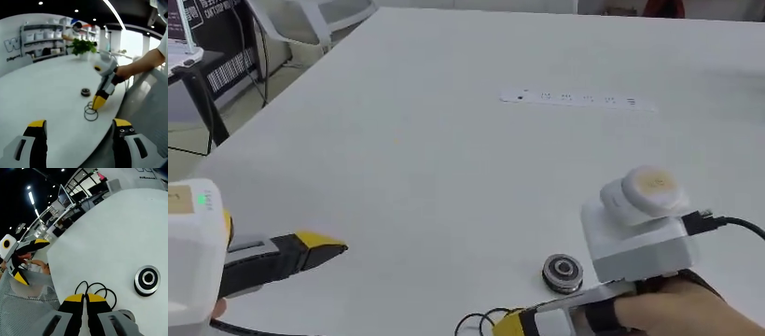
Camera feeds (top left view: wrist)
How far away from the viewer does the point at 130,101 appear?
0.28m

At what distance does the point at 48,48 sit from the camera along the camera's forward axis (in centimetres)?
195.3

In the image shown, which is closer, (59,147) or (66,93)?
(59,147)

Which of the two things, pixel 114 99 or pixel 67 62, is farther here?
pixel 67 62

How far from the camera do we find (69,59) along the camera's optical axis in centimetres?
102.8

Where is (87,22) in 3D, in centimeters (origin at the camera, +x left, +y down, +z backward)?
(-29.9, -352.0, -320.4)

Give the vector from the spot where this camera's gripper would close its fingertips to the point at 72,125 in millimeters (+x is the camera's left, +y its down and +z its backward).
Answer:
(27, 58, -79)

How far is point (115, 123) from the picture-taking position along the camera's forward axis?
90 mm

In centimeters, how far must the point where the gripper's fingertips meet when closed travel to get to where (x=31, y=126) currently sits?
7.7

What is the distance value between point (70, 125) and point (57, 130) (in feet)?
0.14

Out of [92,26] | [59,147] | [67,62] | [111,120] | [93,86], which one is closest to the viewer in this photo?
[59,147]

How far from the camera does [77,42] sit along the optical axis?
0.85 metres

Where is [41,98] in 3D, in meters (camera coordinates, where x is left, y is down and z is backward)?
(0.181, 0.064, -0.281)

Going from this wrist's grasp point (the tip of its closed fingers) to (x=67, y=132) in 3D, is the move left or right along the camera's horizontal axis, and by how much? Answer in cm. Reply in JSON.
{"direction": "left", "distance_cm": 3.7}

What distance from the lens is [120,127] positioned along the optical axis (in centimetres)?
7.7

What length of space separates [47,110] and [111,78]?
24.2 cm

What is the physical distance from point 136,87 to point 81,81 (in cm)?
30.5

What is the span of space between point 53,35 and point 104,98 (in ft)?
8.17

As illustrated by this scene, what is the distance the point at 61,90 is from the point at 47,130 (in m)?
0.21

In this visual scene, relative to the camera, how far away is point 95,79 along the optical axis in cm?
46.4

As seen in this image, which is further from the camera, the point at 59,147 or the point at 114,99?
the point at 114,99

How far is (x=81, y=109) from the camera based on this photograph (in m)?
0.25

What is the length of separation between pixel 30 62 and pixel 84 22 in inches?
149.35

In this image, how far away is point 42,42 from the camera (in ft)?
6.90

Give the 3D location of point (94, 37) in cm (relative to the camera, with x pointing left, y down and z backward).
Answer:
(-63.3, -272.9, -373.2)

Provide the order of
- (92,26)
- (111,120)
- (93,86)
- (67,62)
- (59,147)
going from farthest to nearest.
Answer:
(92,26) > (67,62) > (93,86) > (111,120) > (59,147)

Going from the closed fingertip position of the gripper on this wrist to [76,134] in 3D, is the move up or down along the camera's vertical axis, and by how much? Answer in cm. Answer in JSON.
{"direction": "down", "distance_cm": 7.4}
